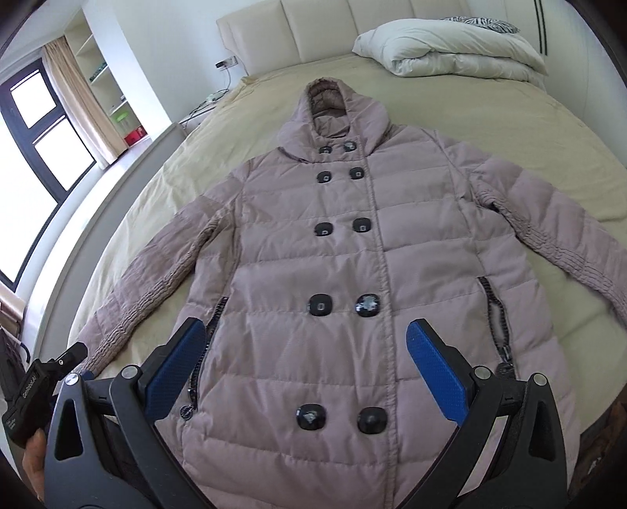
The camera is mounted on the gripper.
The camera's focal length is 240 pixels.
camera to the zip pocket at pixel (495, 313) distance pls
18.0cm
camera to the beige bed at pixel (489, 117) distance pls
43.2cm
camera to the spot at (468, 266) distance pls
21.9cm
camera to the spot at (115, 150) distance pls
158.2cm
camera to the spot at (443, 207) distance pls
27.6cm
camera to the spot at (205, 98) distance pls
171.8cm
